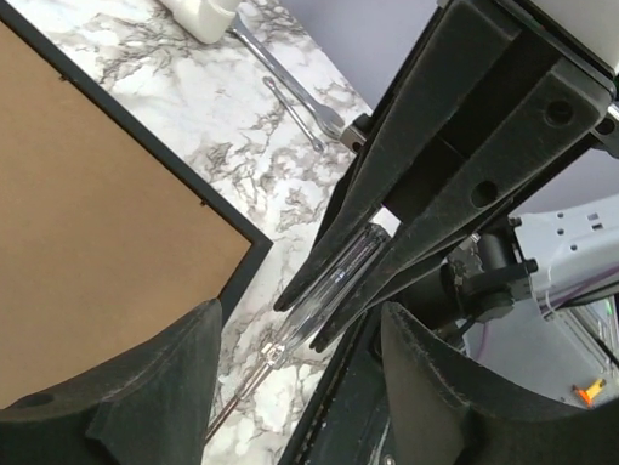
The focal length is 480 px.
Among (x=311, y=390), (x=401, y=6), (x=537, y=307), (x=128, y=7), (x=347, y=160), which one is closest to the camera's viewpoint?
(x=311, y=390)

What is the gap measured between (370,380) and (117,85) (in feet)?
1.155

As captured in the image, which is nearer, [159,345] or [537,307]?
[159,345]

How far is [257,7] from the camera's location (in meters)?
0.639

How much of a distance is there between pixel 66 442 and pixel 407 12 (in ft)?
2.311

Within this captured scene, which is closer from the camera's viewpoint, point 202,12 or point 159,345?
point 159,345

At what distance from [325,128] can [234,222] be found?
239 mm

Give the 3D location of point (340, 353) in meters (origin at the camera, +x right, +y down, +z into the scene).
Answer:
(0.029, 0.114, 0.443)

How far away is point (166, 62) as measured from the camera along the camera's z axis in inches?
18.74

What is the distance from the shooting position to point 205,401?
12.6 cm

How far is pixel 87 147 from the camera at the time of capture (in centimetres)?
36.2

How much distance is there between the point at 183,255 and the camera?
37.2 centimetres

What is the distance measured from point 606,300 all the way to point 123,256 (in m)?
1.069

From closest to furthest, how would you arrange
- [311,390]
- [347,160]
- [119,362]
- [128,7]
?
[119,362], [311,390], [128,7], [347,160]

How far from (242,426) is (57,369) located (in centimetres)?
13.5

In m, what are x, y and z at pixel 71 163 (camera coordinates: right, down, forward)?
(-0.172, -0.050, 0.347)

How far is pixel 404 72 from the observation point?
18.0cm

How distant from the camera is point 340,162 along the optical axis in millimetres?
594

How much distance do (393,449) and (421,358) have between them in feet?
1.233

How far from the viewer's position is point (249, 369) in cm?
37.3

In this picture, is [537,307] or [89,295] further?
[537,307]

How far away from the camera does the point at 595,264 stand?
41.8cm

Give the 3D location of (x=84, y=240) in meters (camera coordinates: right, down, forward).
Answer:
(-0.153, 0.006, 0.327)
